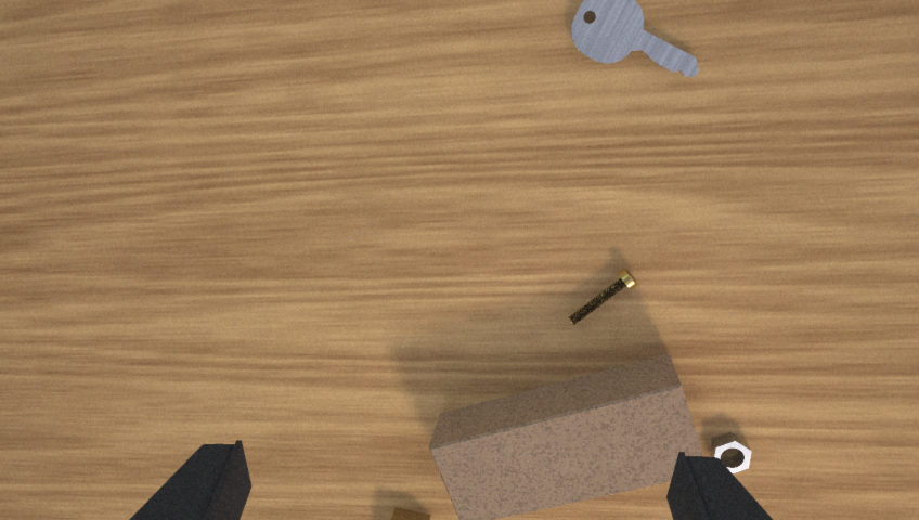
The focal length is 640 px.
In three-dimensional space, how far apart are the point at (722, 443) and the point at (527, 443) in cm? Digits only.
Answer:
7.6
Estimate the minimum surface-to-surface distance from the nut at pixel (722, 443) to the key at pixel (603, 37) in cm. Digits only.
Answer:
13.4
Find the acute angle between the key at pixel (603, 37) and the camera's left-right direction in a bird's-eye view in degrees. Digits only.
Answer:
26
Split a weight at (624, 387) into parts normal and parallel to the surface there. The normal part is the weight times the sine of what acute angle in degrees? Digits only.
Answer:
0
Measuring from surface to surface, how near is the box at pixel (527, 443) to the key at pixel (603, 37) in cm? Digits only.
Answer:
10.0
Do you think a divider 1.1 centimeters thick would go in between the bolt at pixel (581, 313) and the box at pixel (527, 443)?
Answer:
yes
